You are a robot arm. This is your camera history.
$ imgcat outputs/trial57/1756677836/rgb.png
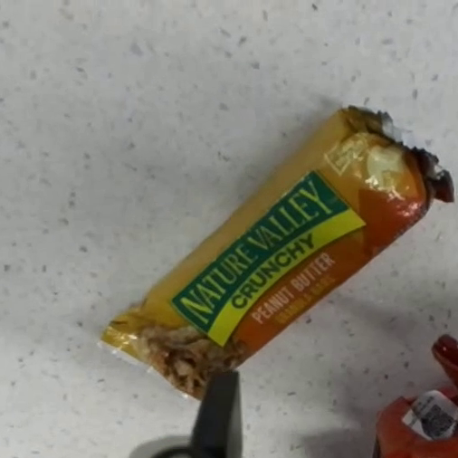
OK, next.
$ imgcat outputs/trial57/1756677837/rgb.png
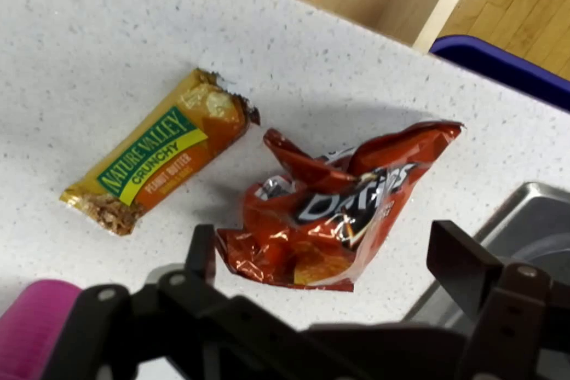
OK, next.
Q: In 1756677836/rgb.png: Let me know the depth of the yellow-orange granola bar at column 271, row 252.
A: About 0.220 metres.
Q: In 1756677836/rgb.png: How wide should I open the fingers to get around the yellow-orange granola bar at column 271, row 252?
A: About 0.042 metres.
